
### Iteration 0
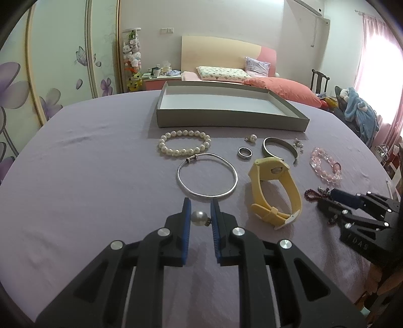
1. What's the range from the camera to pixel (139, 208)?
14.7 centimetres

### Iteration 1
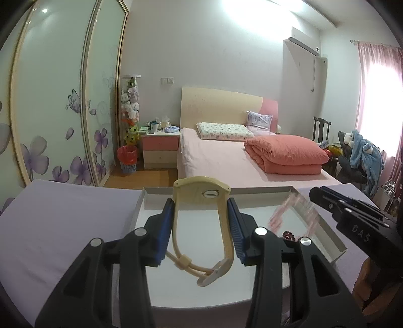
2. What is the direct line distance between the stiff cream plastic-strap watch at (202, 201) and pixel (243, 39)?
242.6 centimetres
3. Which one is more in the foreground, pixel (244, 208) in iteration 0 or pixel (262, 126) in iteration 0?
Pixel (244, 208) in iteration 0

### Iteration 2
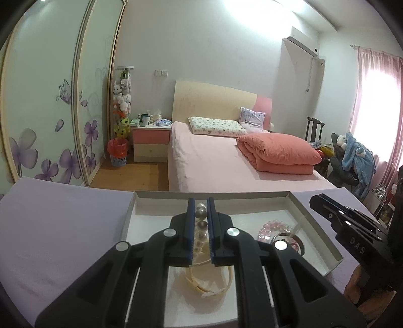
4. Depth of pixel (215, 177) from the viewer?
97.2 centimetres
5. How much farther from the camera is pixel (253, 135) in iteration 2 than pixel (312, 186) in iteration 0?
110.0 centimetres
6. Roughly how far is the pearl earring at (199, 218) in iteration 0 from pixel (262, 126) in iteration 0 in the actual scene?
24.0 centimetres
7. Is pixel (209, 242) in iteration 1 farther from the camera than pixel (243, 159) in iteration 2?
Nope
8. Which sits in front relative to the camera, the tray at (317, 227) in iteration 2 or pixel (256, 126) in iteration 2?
The tray at (317, 227) in iteration 2
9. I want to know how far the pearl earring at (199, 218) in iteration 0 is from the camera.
11.1 centimetres
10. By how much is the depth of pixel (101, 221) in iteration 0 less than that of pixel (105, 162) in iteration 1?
139.7 centimetres
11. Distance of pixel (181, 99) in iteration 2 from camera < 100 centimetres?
Nope
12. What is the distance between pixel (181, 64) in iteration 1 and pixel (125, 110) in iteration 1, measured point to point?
92.0 centimetres
